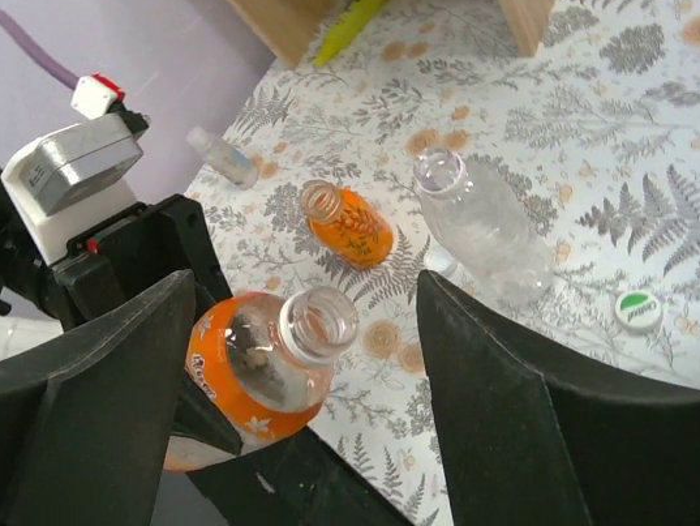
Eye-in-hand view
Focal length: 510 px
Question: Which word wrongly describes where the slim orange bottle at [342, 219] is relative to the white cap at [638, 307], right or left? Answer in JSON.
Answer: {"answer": "right"}

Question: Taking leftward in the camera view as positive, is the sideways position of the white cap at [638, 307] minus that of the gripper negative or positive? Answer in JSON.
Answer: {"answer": "negative"}

